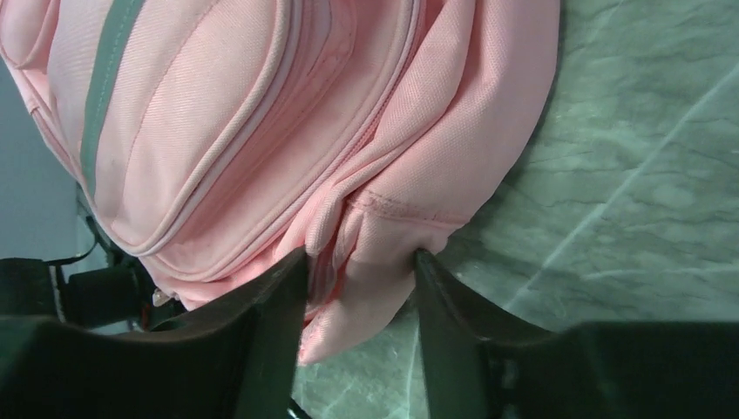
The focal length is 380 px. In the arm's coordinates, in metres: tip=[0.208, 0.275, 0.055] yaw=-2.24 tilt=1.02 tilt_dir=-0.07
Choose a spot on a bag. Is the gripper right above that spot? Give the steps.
Bag: at (262, 128)
Where the gripper would land: (361, 255)
Error right in the image ≈ -0.021 m
Error up in the image ≈ 0.048 m
Image right, in the arm's axes = (cos(yaw), sin(yaw)) = (cos(-2.24), sin(-2.24)) = (-0.620, -0.784)
Image up, in the arm's axes = (-sin(yaw), cos(yaw)) = (0.784, -0.620)
Move = error right × image right + error up × image up = -0.021 × (-0.620, -0.784) + 0.048 × (0.784, -0.620) = (0.051, -0.013) m
Goal = tip + move = (0.208, 0.275) + (0.051, -0.013) = (0.259, 0.262) m
Distance to move = √(0.051² + (-0.013)²) = 0.053 m
Lined up (within 0.02 m)? 0.053 ≥ 0.02, so no
